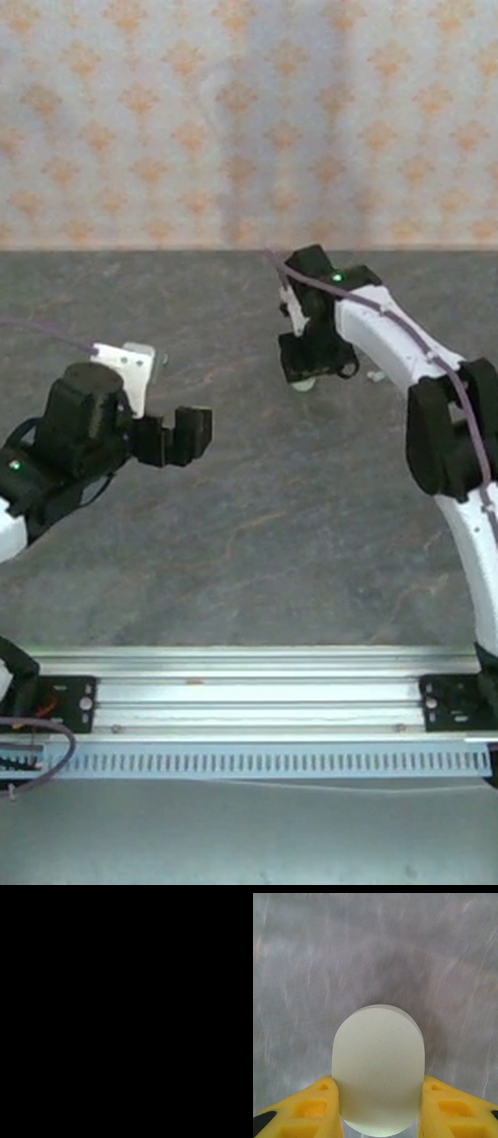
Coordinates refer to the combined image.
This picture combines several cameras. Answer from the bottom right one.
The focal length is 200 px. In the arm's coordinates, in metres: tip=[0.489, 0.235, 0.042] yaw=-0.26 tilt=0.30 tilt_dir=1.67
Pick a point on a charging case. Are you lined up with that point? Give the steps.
Charging case: at (377, 1056)
Going straight down, the gripper lands at: (383, 1088)
Offset right in the image ≈ -0.001 m
Offset up in the image ≈ 0.019 m
Image right, in the arm's axes = (cos(yaw), sin(yaw)) = (cos(-0.26), sin(-0.26)) = (0.966, -0.257)
Image up, in the arm's axes = (-sin(yaw), cos(yaw)) = (0.257, 0.966)
Move = offset right × image right + offset up × image up = -0.001 × (0.966, -0.257) + 0.019 × (0.257, 0.966) = (0.004, 0.019) m
Goal = tip + move = (0.489, 0.235) + (0.004, 0.019) = (0.493, 0.254) m
Length of the move = √(0.004² + 0.019²) = 0.019 m
Lined up (within 0.02 m)? 0.019 < 0.02, so yes
